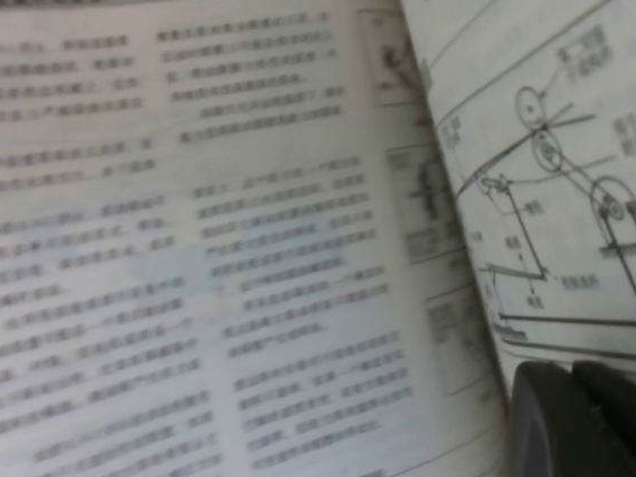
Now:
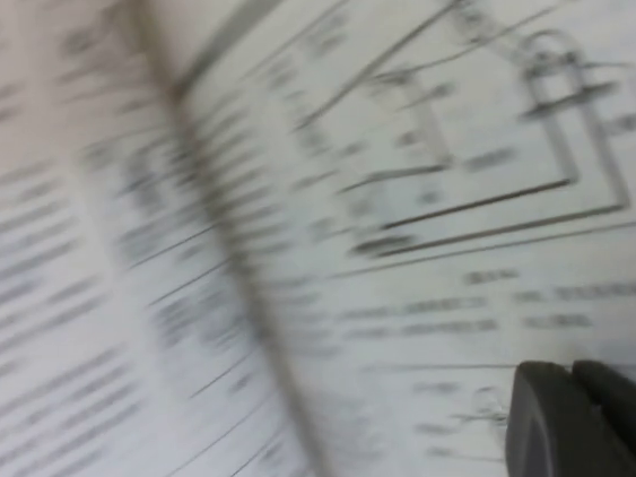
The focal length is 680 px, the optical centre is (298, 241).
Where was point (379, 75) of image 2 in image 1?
moved
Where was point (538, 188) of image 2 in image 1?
moved
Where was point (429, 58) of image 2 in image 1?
moved
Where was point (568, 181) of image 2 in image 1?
moved
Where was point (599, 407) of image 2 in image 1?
on the gripper
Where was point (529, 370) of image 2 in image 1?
on the gripper
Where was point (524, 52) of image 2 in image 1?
moved
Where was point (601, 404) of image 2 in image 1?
on the gripper
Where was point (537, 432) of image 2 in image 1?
on the gripper
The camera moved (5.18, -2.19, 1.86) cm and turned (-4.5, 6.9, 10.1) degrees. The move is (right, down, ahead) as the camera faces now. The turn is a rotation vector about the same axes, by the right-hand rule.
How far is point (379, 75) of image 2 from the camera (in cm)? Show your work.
Same point in image 1: it moved, so can't triangulate
Depth ≈ 12.4 cm
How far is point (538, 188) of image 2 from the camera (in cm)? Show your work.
Same point in image 1: it moved, so can't triangulate
Depth ≈ 10.8 cm
